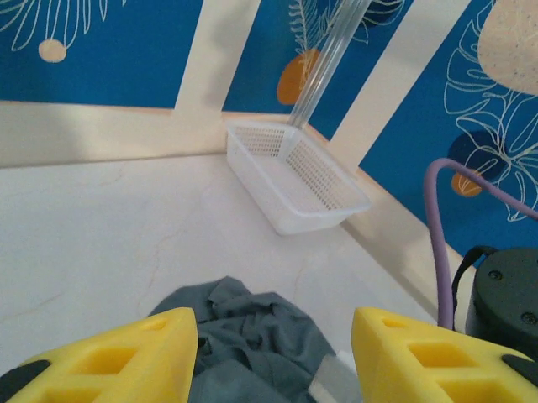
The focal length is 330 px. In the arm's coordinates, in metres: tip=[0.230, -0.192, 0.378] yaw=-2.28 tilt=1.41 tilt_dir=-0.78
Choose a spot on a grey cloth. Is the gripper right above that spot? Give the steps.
Grey cloth: at (258, 332)
Going straight down, the gripper lands: below the picture
Gap right in the picture ≈ 0.109 m
Gap up in the picture ≈ 0.207 m
Picture right, in the arm's axes = (cos(yaw), sin(yaw)) = (cos(-2.28), sin(-2.28)) = (-0.651, -0.759)
Picture up, in the arm's axes = (-sin(yaw), cos(yaw)) = (0.759, -0.651)
Move = gap right × picture right + gap up × picture up = 0.109 × (-0.651, -0.759) + 0.207 × (0.759, -0.651) = (0.086, -0.217) m
Goal = tip + move = (0.230, -0.192) + (0.086, -0.217) = (0.316, -0.409) m
Length of the move = √(0.086² + (-0.217)²) = 0.233 m
Lined up (within 0.02 m)? 0.233 ≥ 0.02, so no
